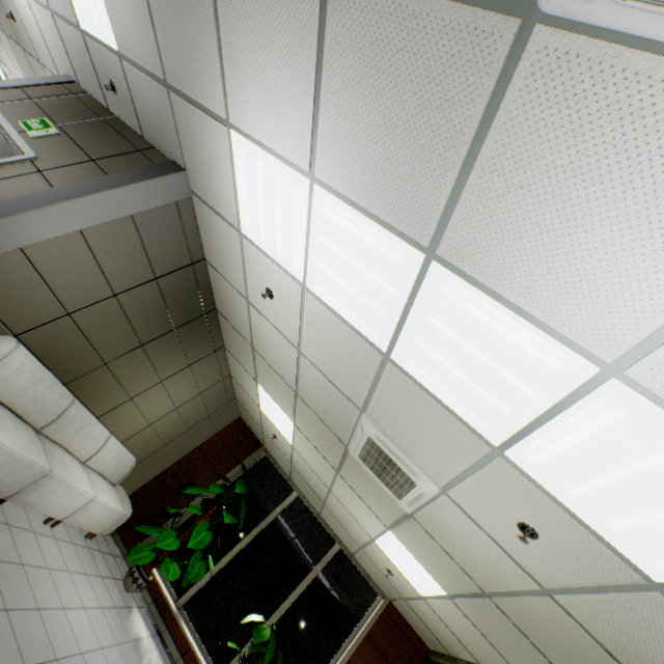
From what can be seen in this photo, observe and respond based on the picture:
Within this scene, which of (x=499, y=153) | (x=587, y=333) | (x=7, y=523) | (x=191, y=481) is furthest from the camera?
(x=191, y=481)

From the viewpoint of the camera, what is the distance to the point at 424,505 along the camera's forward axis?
11.3ft

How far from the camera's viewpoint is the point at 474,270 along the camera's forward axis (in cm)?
171

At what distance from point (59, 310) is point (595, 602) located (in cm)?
539

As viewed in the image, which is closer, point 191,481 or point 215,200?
point 215,200

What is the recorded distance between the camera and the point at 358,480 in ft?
14.7

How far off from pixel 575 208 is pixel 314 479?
593cm

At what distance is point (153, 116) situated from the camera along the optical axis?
358 cm

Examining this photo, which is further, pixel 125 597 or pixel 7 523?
pixel 125 597

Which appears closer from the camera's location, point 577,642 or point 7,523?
point 577,642

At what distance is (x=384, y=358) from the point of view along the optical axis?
2688 millimetres

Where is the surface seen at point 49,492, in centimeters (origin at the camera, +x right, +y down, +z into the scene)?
(-341, 193, 400)

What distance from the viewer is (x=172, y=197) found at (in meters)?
3.71

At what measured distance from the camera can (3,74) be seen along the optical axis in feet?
28.6

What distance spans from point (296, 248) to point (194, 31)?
1.67 meters

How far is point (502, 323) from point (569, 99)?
97 cm

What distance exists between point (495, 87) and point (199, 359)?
5645 mm

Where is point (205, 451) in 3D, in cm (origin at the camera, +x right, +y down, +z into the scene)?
(-296, 281, 779)

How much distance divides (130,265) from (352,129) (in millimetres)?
3226

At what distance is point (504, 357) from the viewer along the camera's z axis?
1.84m

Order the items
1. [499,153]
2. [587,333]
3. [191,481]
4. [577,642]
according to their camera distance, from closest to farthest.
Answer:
1. [499,153]
2. [587,333]
3. [577,642]
4. [191,481]

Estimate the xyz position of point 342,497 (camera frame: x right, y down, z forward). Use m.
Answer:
(0.18, 2.68, 5.37)

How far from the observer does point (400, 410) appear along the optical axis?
286cm
